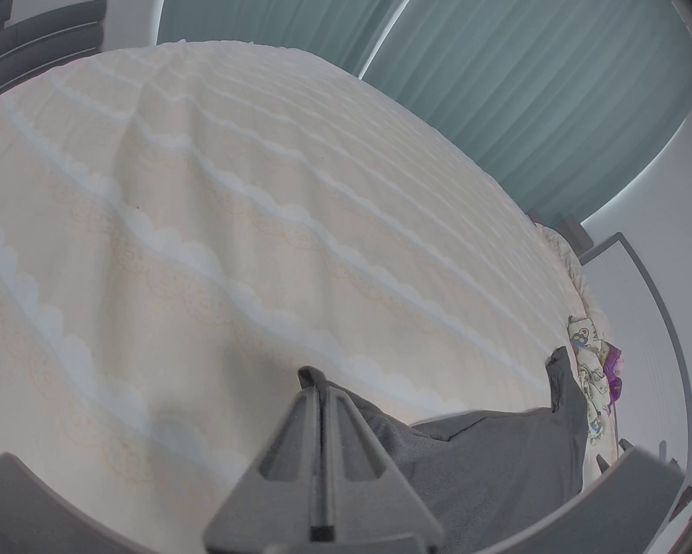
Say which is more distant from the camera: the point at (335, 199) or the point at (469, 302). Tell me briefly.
The point at (469, 302) sits farther back.
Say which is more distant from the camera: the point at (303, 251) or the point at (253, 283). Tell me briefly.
The point at (303, 251) sits farther back.
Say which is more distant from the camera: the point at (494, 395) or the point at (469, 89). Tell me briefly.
The point at (469, 89) sits farther back.
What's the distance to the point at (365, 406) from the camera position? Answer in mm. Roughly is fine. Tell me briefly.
I'd estimate 111mm.
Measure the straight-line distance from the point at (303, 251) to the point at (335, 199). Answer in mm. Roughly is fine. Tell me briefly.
Around 78mm, point to point.
